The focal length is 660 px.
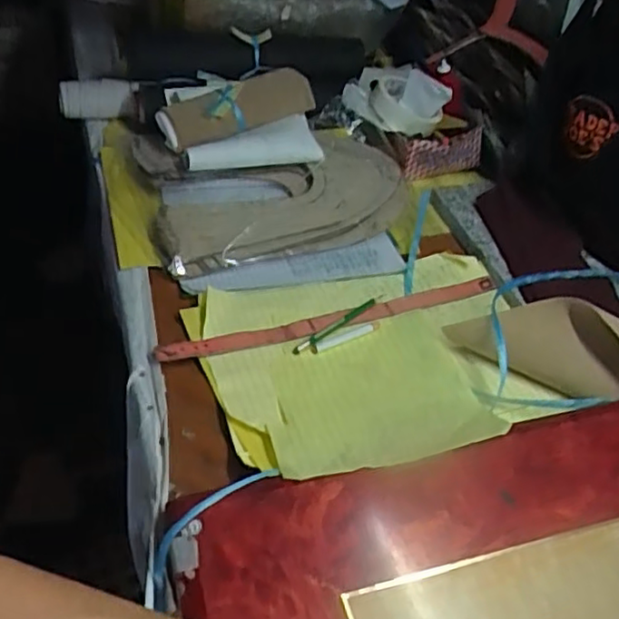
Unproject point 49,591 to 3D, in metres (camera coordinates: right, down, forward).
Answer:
(-0.132, 0.143, 0.332)

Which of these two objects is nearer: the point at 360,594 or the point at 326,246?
the point at 360,594

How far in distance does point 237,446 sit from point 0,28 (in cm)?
119.2

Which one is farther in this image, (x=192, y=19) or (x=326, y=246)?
(x=192, y=19)

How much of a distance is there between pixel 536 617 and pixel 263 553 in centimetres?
18.5

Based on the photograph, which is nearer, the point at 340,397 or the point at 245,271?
the point at 340,397

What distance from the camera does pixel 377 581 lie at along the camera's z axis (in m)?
0.44

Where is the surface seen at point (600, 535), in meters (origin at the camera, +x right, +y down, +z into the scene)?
(0.215, 0.167, 0.484)

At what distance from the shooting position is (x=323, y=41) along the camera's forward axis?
103.1 cm

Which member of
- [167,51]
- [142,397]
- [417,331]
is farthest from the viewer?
[167,51]

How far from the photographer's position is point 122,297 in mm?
663

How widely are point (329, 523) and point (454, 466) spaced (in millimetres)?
112

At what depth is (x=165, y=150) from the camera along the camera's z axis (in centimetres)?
77.6

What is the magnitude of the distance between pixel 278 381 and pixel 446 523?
19.1 centimetres

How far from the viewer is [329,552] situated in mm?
453

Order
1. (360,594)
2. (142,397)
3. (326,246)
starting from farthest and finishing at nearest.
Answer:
(326,246) → (142,397) → (360,594)

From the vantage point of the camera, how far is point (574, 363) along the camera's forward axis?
608mm

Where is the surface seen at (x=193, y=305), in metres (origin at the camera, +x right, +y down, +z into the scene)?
(-0.114, -0.004, 0.645)

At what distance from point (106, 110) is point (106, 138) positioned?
0.06 metres

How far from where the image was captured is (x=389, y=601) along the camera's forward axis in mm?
435

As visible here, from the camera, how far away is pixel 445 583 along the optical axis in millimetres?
447

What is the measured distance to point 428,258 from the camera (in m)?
0.76

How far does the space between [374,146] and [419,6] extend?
0.41 m
